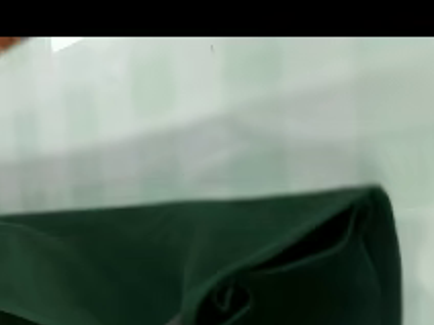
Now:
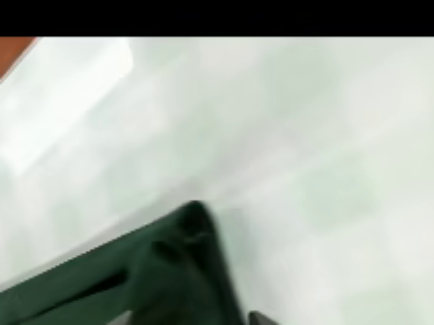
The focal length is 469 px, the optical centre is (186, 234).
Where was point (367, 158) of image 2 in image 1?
out of view
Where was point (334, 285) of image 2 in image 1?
out of view
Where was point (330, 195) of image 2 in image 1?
out of view
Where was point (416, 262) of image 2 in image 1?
out of view
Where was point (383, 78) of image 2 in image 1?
out of view
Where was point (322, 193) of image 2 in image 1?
out of view
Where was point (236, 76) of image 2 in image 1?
out of view
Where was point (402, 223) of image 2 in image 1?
out of view
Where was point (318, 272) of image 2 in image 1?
out of view
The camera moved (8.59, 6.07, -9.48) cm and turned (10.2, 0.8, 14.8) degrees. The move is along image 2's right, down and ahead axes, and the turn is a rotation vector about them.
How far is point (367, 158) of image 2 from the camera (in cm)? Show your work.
Match in image 1: out of view, so can't triangulate
Estimated depth ≈ 26.8 cm
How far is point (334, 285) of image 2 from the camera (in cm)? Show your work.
Match in image 1: out of view, so can't triangulate
Estimated depth ≈ 28.5 cm
